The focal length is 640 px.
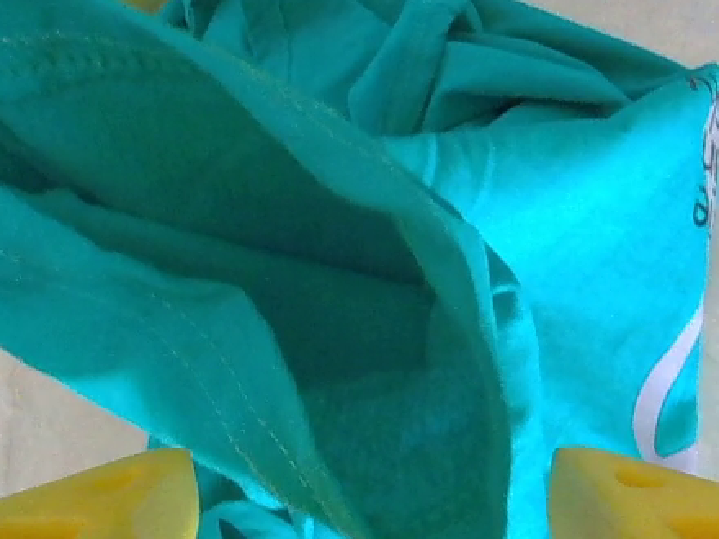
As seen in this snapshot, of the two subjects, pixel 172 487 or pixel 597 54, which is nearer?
pixel 172 487

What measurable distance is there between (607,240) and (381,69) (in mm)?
131

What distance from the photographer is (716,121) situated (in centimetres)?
21.8

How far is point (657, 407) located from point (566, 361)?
0.138 feet

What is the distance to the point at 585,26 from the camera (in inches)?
10.94

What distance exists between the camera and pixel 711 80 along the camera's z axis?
0.216 meters

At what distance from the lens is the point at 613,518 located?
0.072 meters

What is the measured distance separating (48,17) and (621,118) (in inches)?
6.86

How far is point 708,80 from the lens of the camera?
0.214m

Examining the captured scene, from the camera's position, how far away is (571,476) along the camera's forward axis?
0.278ft

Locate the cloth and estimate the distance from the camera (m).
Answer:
[670, 394], 0.214 m

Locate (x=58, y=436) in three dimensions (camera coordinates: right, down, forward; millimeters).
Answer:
(-144, 80, 310)

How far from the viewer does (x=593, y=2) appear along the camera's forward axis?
0.310m

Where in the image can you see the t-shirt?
(345, 222)

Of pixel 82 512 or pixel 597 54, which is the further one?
pixel 597 54

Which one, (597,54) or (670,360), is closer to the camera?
(670,360)

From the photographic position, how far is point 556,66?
248 mm

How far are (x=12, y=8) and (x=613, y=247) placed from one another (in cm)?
17.7

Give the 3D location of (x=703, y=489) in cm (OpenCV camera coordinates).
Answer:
(4.1, 2.6, 7.6)
